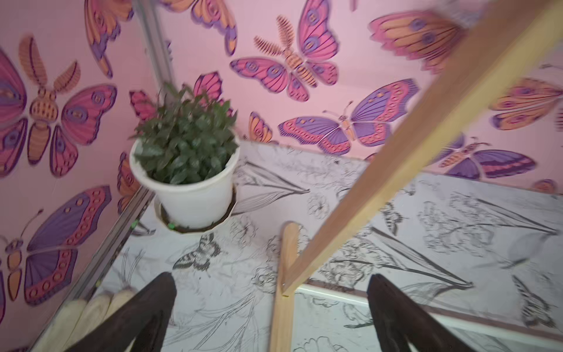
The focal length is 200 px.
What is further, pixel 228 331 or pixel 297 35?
pixel 297 35

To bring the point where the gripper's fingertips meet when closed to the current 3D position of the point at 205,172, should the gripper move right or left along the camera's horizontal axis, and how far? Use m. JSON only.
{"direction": "left", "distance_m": 0.103}

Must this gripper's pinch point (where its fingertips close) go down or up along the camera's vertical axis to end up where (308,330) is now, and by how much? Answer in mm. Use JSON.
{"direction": "down", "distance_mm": 175}

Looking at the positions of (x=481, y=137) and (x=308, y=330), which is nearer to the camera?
(x=308, y=330)

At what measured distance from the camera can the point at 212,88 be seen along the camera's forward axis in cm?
51.4

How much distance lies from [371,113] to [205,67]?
427 millimetres

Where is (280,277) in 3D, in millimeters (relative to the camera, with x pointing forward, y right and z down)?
(335, 13, 166)

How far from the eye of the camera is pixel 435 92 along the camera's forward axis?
94mm

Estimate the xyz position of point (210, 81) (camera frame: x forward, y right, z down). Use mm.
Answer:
(501, -156, -216)

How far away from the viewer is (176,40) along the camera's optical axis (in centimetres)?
44.5

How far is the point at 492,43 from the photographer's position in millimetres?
74

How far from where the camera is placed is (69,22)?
27.9cm

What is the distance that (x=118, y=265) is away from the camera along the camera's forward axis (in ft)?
1.091

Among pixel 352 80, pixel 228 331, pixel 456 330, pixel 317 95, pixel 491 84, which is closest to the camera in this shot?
pixel 491 84

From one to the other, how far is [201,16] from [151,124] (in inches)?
10.41

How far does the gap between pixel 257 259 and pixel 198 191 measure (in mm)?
162

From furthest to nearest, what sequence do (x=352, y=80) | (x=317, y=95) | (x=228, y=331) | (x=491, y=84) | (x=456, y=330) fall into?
(x=317, y=95), (x=352, y=80), (x=456, y=330), (x=228, y=331), (x=491, y=84)

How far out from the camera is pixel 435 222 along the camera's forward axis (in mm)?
455

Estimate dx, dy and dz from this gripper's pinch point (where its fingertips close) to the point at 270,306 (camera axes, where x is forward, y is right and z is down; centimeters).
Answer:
(22.1, -0.4, 15.1)

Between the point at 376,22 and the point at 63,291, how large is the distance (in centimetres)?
72.0

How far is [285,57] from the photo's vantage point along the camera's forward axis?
0.444 m

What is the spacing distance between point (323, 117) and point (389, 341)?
1.644ft

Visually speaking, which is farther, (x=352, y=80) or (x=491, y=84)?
(x=352, y=80)

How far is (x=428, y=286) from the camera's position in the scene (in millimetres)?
361

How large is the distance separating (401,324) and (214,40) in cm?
51.8

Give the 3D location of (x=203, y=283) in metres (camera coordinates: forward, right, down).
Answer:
(0.328, -0.115, 0.173)

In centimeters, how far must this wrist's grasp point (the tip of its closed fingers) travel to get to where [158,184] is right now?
23.8
